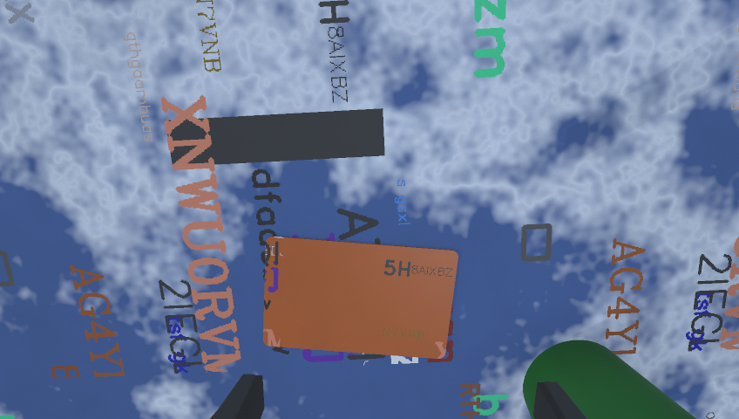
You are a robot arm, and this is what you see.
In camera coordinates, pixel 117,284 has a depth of one hundred ninety-six millimetres.
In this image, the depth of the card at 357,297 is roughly one hundred ninety-five millimetres.
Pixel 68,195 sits one hundred eighty-six millimetres from the camera.
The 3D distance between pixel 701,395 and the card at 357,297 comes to one hundred seventy-four millimetres.
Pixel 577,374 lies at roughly one hundred seventy-six millimetres from the camera.
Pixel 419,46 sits one hundred seventy-one millimetres from the camera.
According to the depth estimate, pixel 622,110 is one hundred seventy-six millimetres from the camera.
